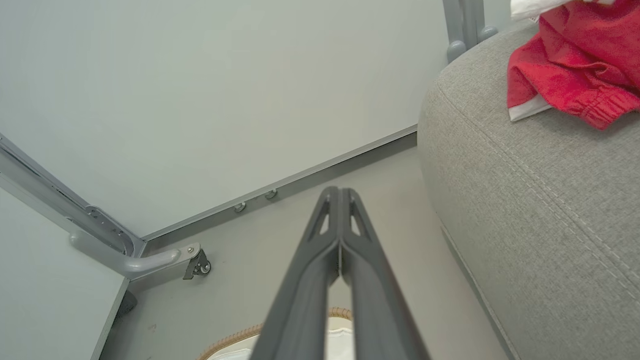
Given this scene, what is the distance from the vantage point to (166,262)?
0.751m

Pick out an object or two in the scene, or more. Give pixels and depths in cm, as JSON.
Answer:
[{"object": "clothing", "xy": [598, 55], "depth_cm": 18.3}]

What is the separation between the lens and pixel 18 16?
0.501 meters

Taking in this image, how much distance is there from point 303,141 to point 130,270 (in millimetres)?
534

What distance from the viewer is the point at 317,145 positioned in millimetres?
736

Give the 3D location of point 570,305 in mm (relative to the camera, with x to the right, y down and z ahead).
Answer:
(164, 82, 187)

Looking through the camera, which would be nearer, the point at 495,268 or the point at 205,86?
the point at 495,268

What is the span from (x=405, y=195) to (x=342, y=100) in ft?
0.853

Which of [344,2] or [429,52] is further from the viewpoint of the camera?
[429,52]

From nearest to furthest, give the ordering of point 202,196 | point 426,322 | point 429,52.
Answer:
point 426,322 → point 429,52 → point 202,196

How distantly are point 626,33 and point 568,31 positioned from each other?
0.035 meters

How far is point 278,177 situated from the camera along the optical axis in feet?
2.585

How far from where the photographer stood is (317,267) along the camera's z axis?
0.242 ft

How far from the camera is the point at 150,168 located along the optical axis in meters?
0.733

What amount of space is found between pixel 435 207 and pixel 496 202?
0.200 m

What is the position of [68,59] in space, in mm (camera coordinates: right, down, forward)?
(-480, -230, 557)

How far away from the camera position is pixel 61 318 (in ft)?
1.953

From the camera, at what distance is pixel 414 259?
1.866 feet
